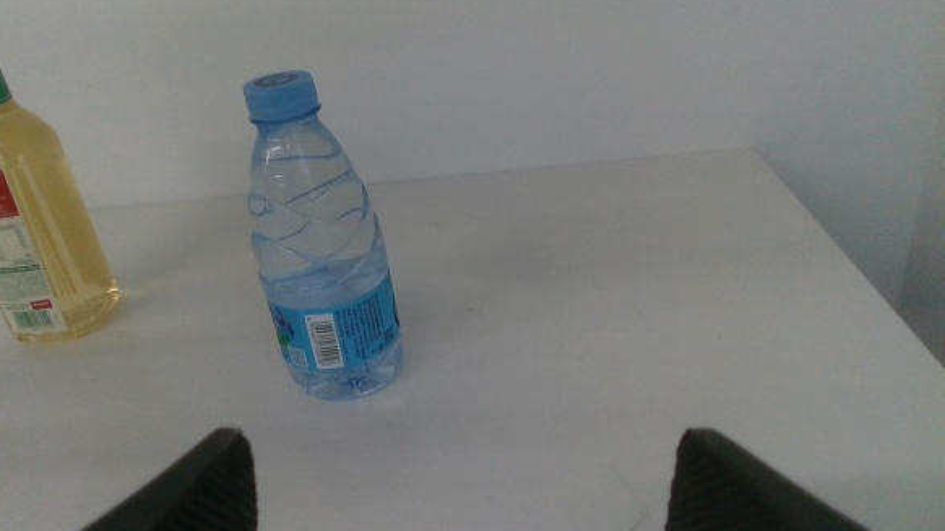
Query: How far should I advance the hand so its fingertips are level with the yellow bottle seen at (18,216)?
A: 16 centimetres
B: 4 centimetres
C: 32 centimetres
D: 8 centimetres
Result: C: 32 centimetres
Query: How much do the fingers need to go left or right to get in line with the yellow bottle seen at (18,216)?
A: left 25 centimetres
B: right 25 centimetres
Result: A: left 25 centimetres
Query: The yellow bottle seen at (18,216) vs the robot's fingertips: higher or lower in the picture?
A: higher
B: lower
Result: A: higher
